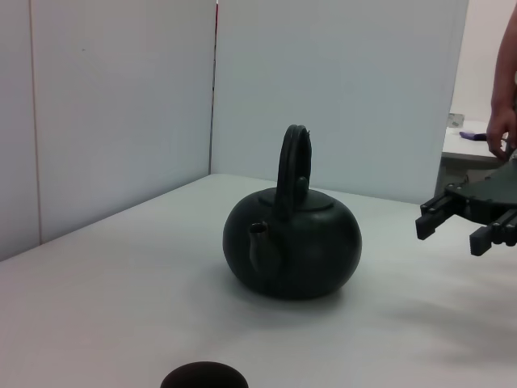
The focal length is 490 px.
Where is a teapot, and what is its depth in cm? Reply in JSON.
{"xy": [295, 242], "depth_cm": 42.1}
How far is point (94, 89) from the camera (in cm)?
60.6
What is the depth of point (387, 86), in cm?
79.8
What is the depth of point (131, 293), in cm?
46.0
